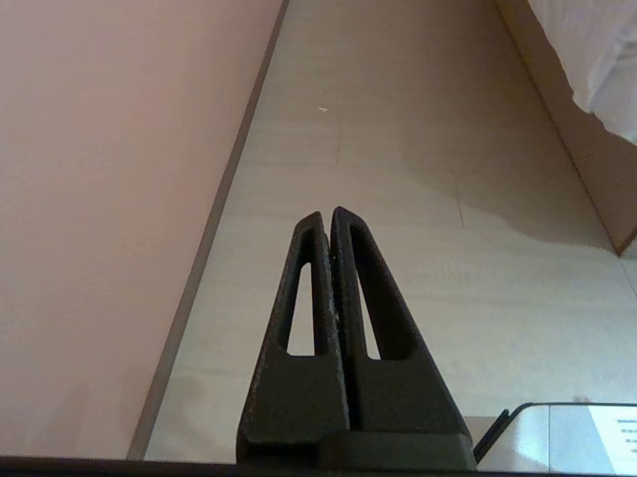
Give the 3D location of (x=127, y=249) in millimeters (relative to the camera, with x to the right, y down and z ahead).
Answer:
(-277, 16, 609)

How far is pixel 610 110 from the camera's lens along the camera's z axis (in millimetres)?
736

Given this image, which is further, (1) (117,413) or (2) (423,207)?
(2) (423,207)

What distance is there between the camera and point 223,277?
0.932m

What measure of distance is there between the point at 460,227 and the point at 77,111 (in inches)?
32.24

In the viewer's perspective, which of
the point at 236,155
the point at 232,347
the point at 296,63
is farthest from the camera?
the point at 296,63

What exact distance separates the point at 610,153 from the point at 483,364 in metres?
0.573

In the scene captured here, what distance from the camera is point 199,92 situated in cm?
86.8

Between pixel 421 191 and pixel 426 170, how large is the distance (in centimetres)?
8.3

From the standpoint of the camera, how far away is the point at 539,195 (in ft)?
3.573

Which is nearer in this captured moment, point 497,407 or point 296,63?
point 497,407

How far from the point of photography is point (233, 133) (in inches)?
44.74

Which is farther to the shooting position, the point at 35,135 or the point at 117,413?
the point at 117,413

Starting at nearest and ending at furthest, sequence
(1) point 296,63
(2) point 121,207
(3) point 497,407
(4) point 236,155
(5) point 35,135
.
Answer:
(5) point 35,135 → (2) point 121,207 → (3) point 497,407 → (4) point 236,155 → (1) point 296,63

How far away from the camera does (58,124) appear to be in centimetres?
44.6

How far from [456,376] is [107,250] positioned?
619mm

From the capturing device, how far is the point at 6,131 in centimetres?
37.2

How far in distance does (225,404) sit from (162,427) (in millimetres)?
112

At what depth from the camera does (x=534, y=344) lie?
832mm

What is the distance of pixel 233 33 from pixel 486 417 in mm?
1005

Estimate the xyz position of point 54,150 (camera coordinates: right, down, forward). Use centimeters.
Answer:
(-28.1, -9.3, 44.4)

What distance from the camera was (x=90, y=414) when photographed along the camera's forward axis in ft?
1.737

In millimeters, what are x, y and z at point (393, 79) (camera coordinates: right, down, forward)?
(241, -522, 1447)
